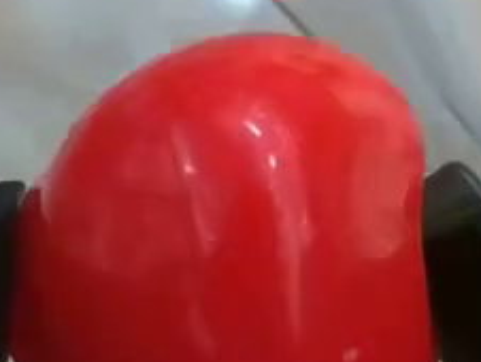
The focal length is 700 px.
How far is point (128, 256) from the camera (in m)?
0.080
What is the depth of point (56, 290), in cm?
8.6
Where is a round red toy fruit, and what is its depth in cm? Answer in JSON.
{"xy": [222, 254], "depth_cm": 7.6}
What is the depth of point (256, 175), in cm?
7.7
